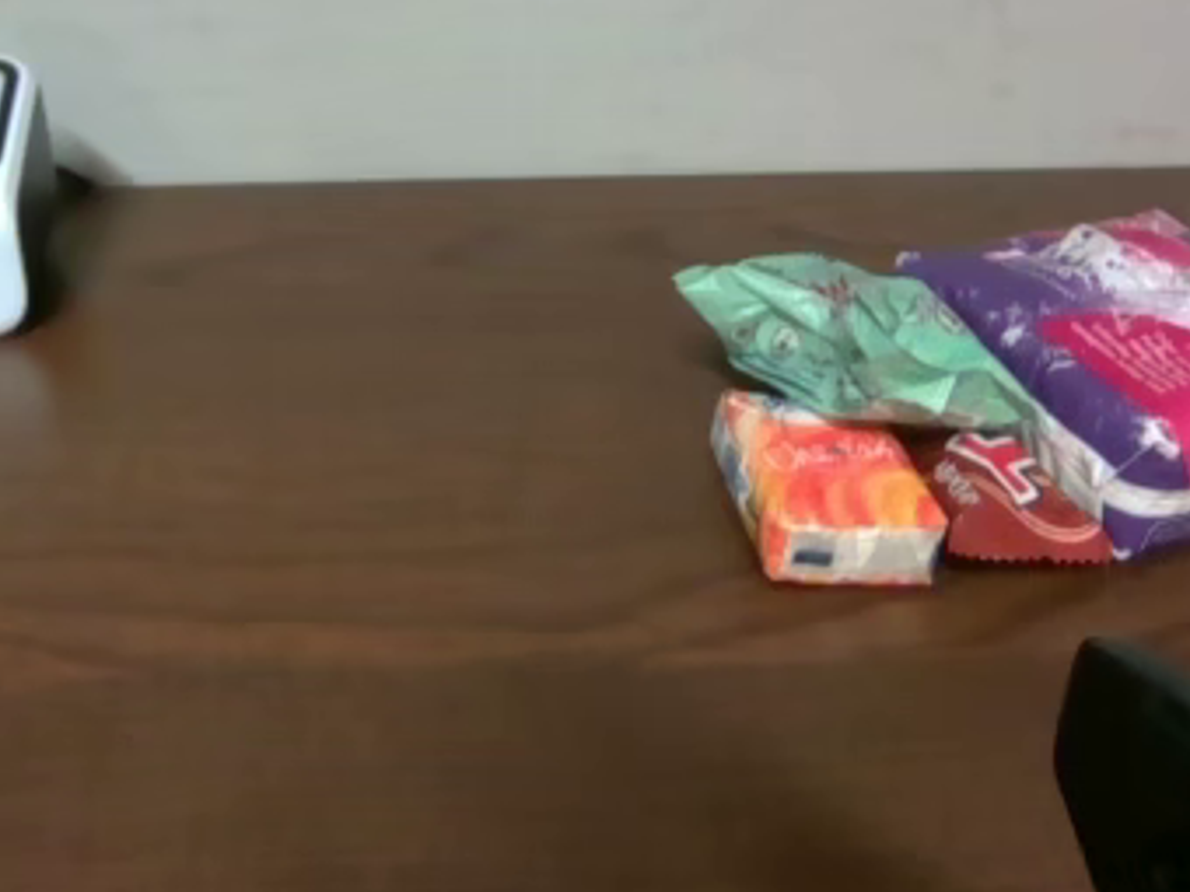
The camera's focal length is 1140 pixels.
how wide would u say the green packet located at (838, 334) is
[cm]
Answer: 4.9 cm
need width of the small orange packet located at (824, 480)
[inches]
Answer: 2.3 in
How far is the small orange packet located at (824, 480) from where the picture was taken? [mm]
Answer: 345 mm
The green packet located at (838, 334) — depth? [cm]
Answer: 37.6 cm
